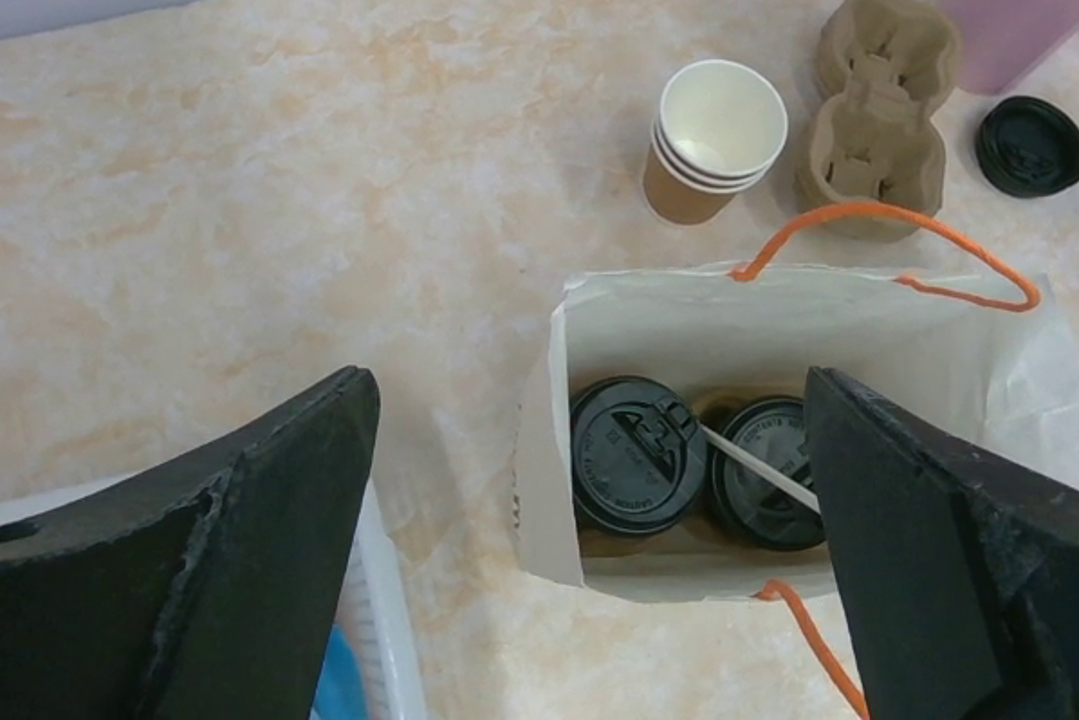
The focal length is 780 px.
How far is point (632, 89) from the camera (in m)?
0.66
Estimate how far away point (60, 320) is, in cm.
52.5
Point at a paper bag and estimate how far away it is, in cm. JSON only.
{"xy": [711, 327], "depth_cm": 39.0}
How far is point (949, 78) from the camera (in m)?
0.62
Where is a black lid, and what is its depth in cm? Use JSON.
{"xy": [1029, 141], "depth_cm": 68.1}
